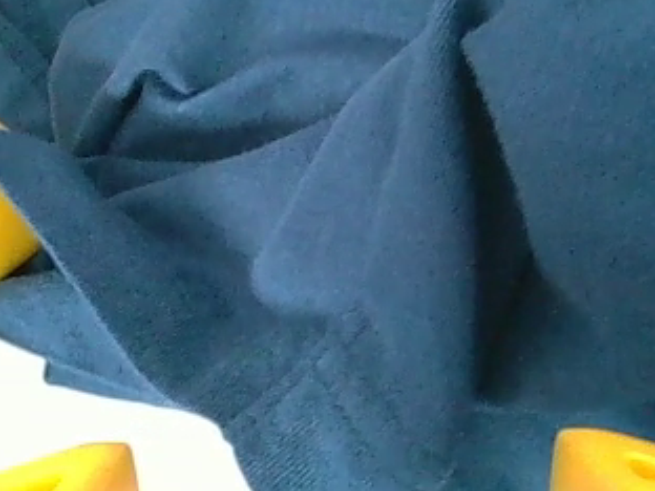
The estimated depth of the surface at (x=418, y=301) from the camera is 120 millimetres.
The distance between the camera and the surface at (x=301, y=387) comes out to 130 millimetres.
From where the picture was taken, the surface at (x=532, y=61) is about 106 millimetres away.
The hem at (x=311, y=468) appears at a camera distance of 126 millimetres.
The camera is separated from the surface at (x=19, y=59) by 264 millimetres.
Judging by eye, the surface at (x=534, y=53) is 106 millimetres from the camera.
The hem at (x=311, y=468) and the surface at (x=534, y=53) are 68 millimetres apart.
